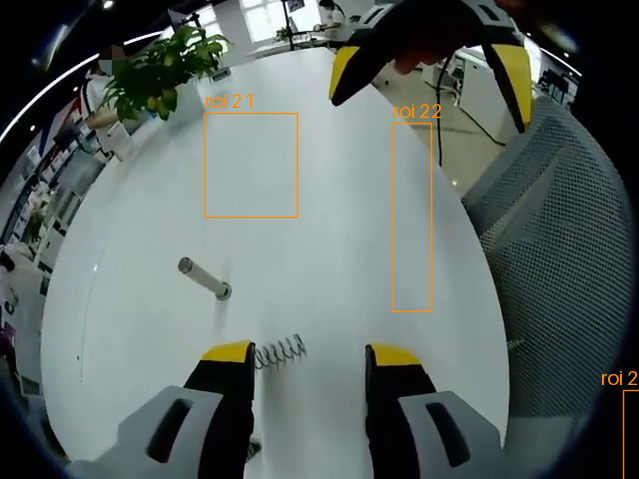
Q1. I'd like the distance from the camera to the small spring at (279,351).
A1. 14.3 cm

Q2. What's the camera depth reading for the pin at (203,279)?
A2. 14.2 cm

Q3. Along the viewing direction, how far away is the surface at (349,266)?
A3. 16.9 cm

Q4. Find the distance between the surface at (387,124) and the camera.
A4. 27.2 cm

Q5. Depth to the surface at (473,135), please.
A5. 147.2 cm

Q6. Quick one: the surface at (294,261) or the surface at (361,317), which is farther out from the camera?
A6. the surface at (294,261)

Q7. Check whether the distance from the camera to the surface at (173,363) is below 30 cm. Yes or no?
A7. yes

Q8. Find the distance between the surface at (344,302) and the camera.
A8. 15.5 cm

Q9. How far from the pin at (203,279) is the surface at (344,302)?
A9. 10.8 cm

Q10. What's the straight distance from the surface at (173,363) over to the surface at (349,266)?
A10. 18.7 cm

